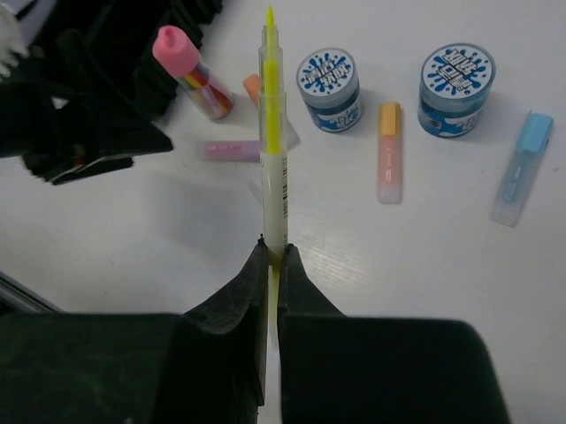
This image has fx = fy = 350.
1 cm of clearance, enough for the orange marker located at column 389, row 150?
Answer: no
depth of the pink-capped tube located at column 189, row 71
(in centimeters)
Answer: about 38.4 cm
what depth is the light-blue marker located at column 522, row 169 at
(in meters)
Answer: about 0.329 m
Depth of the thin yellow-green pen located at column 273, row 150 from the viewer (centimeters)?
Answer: about 12.3 cm
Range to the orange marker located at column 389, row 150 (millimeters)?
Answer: about 372 mm
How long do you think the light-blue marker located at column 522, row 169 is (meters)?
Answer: about 0.116 m
